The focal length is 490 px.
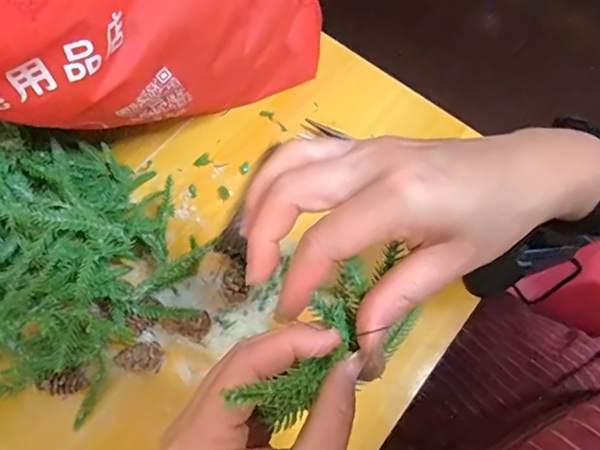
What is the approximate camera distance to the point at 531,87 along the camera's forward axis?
0.677 m

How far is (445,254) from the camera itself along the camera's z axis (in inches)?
7.75

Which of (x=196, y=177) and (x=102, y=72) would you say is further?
(x=196, y=177)

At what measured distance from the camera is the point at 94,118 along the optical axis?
35.1cm

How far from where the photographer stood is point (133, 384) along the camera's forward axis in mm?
368

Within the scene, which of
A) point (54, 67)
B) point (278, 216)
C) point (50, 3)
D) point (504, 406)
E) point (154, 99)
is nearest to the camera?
point (278, 216)

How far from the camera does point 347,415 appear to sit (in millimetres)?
193

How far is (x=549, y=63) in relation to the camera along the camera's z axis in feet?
2.026

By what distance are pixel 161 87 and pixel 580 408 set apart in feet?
1.083

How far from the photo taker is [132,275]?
39.4 centimetres

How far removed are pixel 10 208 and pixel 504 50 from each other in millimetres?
617

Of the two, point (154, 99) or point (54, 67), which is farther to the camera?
point (154, 99)

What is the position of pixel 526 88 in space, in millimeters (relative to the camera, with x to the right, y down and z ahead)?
(318, -191, 688)

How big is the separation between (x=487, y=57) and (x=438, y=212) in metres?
0.592

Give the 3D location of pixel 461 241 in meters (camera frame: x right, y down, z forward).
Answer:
(0.064, 0.007, 0.195)

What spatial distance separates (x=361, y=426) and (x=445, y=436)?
0.081 metres

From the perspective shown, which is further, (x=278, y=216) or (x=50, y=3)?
(x=50, y=3)

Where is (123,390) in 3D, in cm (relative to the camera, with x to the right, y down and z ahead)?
(-13.2, 12.4, 36.6)

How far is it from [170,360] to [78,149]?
0.183 m

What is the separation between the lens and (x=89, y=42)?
280mm

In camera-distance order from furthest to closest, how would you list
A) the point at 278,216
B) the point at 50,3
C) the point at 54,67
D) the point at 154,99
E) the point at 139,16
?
1. the point at 154,99
2. the point at 139,16
3. the point at 54,67
4. the point at 50,3
5. the point at 278,216

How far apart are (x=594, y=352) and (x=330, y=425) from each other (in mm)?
348

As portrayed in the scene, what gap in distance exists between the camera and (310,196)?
202 mm
